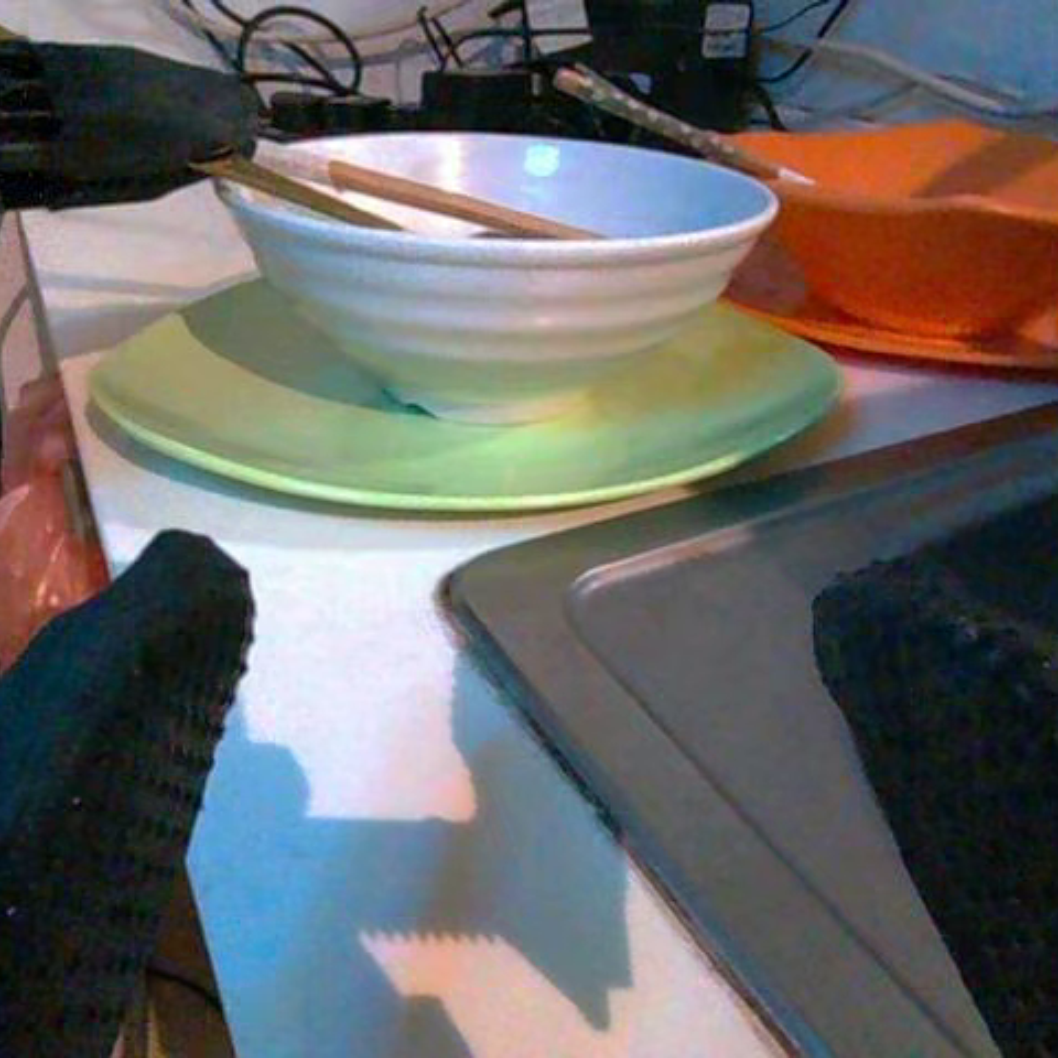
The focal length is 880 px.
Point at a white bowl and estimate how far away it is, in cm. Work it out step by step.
Position in the image: (474, 329)
Endpoints: (258, 263), (718, 293)
Size in the image = sqrt((718 - 258)^2 + (293 - 263)^2) = 461 px
Actual size ≈ 11.9 cm
Distance = focal length * actual size / size in the image = 880 * 11.9 / 461 = 22.7 cm
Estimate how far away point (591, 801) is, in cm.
15.1
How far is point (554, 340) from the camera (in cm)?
21.5
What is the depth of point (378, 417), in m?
0.257
